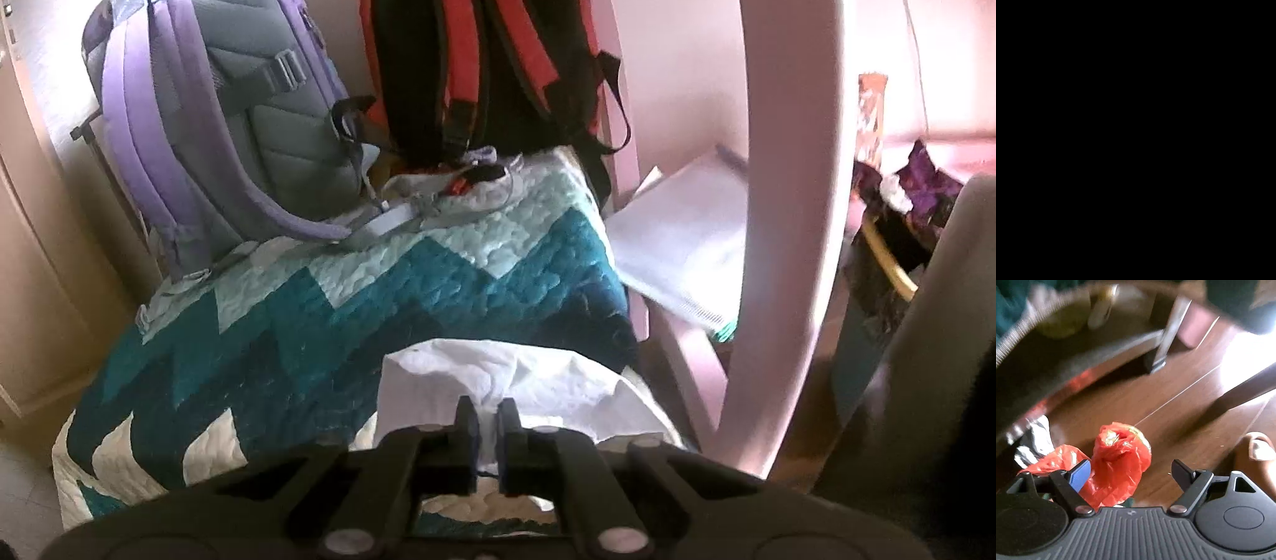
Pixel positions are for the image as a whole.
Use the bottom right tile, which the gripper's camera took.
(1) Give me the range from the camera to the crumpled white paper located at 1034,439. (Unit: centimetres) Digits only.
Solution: 17.7
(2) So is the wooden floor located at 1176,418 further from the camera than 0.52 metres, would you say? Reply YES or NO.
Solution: NO
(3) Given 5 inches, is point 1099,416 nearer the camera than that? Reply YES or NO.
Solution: NO
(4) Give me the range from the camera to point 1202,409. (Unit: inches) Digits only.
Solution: 10.0
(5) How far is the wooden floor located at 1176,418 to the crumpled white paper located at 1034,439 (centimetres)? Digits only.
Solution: 20.5
